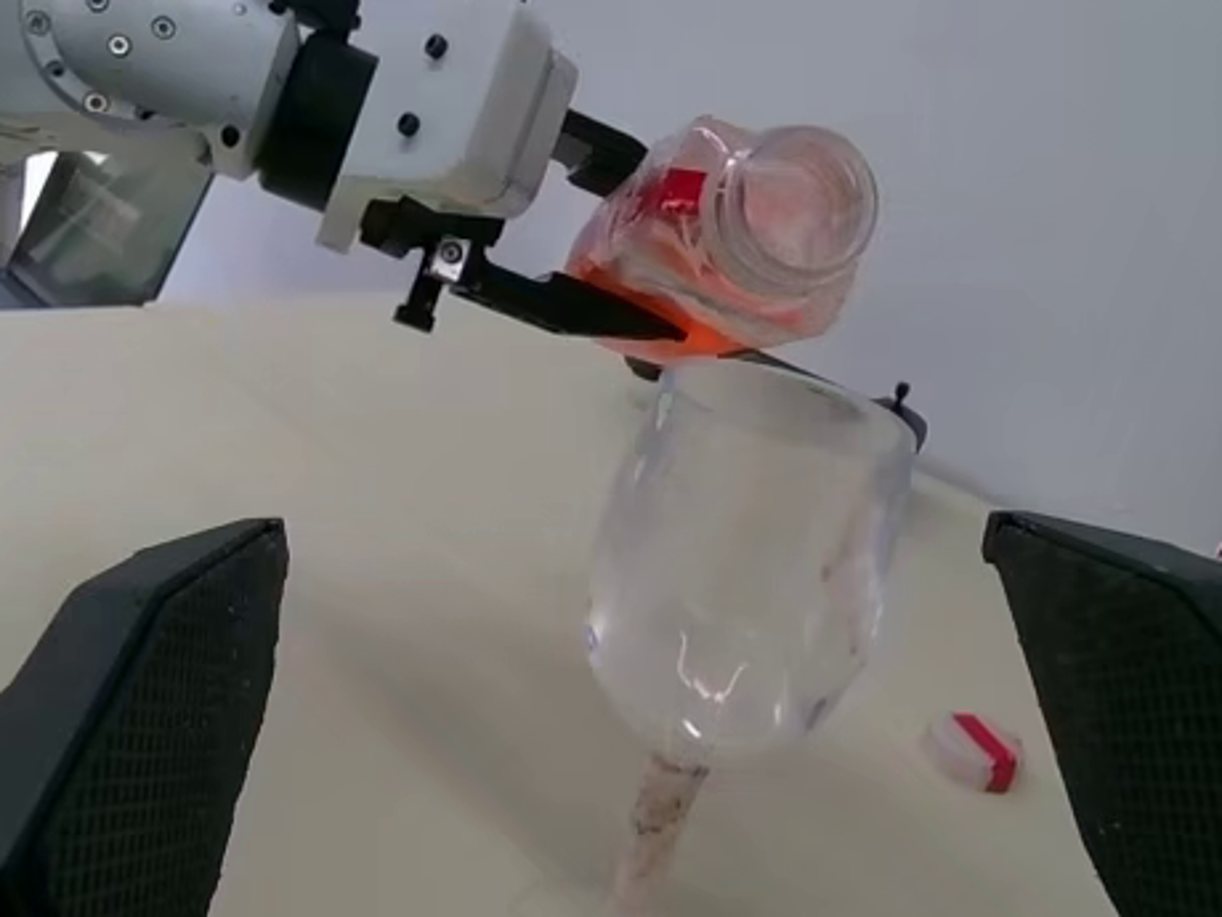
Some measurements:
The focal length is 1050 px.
Input: Could you tell me the width of the cap at (973, 748)? In inches, please.
Output: 1.5 inches
Input: So how far away from us is the cap at (973, 748) in this picture? In inches, please.
Output: 16.0 inches
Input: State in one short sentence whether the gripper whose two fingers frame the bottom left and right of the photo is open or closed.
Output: The gripper is open.
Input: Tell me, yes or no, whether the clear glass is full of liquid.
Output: No, it looks empty.
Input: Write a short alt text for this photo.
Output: Robot arm tilting a bottle over a glass
